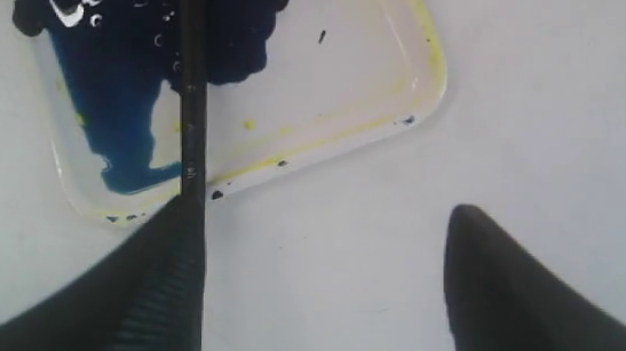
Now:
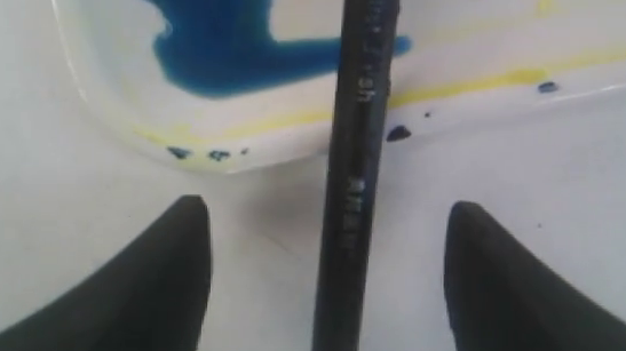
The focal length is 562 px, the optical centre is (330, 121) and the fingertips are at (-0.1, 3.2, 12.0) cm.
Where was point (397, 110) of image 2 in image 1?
[215, 184]
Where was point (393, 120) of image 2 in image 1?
[212, 188]
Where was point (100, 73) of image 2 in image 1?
[76, 189]
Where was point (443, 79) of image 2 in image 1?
[237, 167]
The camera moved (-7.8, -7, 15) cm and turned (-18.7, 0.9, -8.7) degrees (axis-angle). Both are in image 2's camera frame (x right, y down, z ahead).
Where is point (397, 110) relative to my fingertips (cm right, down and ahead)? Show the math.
Match in image 1: (215, 184)
Lens distortion: small
With the camera's turn undone = (215, 184) rotated by (18.7, -0.9, 8.7) degrees = (209, -21)
Parallax in x = 209 - 397 = -188 px
Pixels from centre = 209 - 330 = -121 px
Depth = (focal length * move right - pixels from centre * move ahead) / parallax = (562 * (-7.8) - (-121) * 15) / (-188) = (-4383.6 - (-1815)) / (-188) = -2568.6 / (-188) = 13.7 cm
Right of the camera = (x - centre x) * depth / focal length = (397 - 330) * 13.7 / 562 = 1.6 cm
Down from the camera = (y - centre y) * depth / focal length = (110 - 121) * 13.7 / 562 = -0.3 cm
Offset = (right, down, depth) - fingertips = (1.6, -0.3, 13.7) - (-0.1, 3.2, 12.0) = (1.7, -3.5, 1.7) cm
Between the fingers? no
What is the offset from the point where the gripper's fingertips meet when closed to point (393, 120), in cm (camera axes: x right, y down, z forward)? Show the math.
Match in image 1: (212, 188)
Lens distortion: small
With the camera's turn undone = (212, 188) rotated by (18.7, -0.9, 8.7) degrees = (205, -17)
Parallax in x = 205 - 393 = -188 px
Pixels from centre = 205 - 330 = -125 px
Depth = (focal length * move right - pixels from centre * move ahead) / parallax = (562 * (-7.8) - (-125) * 15) / (-188) = (-4383.6 - (-1875)) / (-188) = -2508.6 / (-188) = 13.3 cm
Right of the camera = (x - centre x) * depth / focal length = (393 - 330) * 13.3 / 562 = 1.5 cm
Down from the camera = (y - centre y) * depth / focal length = (120 - 121) * 13.3 / 562 = 0.0 cm
Offset = (right, down, depth) - fingertips = (1.5, 0.0, 13.3) - (-0.1, 3.2, 12.0) = (1.6, -3.2, 1.3) cm
Between the fingers? no
